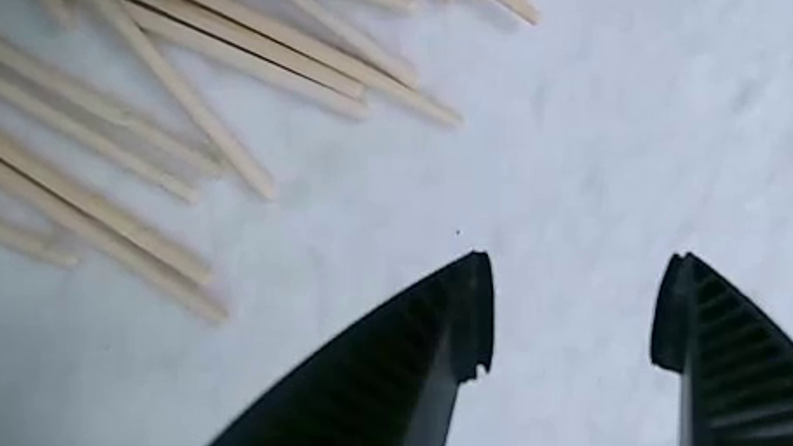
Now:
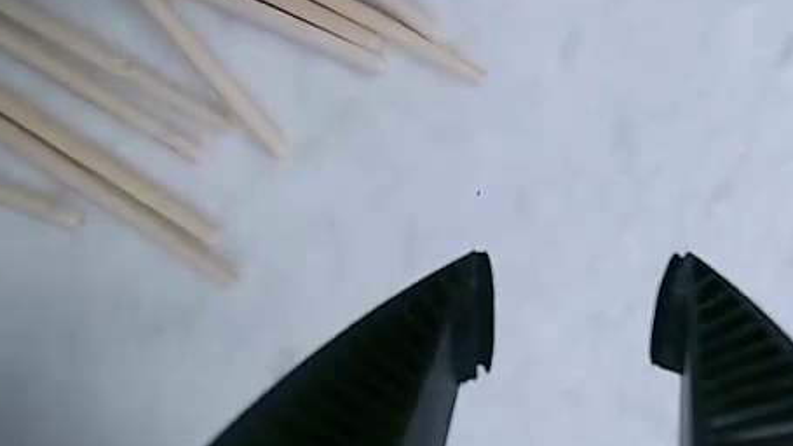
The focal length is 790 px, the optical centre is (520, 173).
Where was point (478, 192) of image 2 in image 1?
[456, 230]
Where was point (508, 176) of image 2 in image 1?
[484, 215]
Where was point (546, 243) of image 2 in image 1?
[521, 278]
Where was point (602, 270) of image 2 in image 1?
[575, 304]
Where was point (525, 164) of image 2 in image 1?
[501, 204]
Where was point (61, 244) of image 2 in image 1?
[57, 285]
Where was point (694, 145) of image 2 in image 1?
[660, 184]
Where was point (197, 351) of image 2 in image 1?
[187, 386]
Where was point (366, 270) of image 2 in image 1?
[350, 307]
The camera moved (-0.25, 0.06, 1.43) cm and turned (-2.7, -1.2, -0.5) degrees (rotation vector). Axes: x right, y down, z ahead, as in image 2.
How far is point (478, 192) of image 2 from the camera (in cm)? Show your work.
Match in image 1: (456, 230)
Lens distortion: small
Corrected for the turn = (456, 230) rotated by (2.7, 1.2, 0.5) degrees = (472, 192)
Parallax in x = 472 - 478 = -6 px, too small to triangulate
Depth ≈ 23.9 cm
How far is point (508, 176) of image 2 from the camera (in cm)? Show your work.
Match in image 1: (484, 215)
Lens distortion: small
Corrected for the turn = (484, 215) rotated by (2.7, 1.2, 0.5) degrees = (500, 177)
Parallax in x = 500 - 508 = -8 px, too small to triangulate
Depth ≈ 23.8 cm
